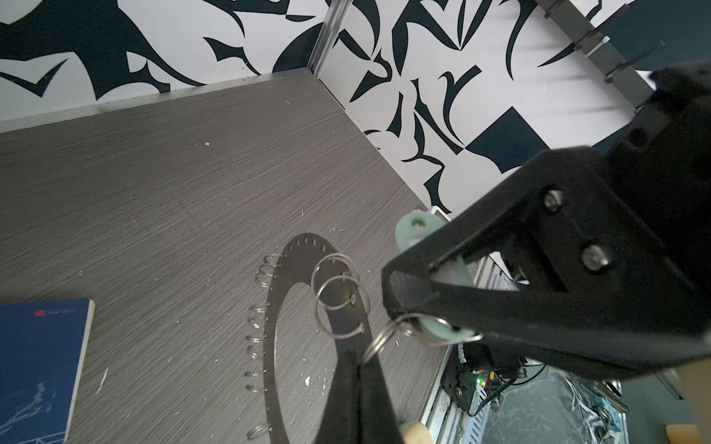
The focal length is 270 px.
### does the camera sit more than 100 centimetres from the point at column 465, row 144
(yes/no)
no

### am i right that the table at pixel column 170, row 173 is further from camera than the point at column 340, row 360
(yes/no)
yes

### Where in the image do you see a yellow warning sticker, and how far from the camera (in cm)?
no yellow warning sticker in this image

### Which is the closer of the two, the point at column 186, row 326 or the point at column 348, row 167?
point at column 186, row 326

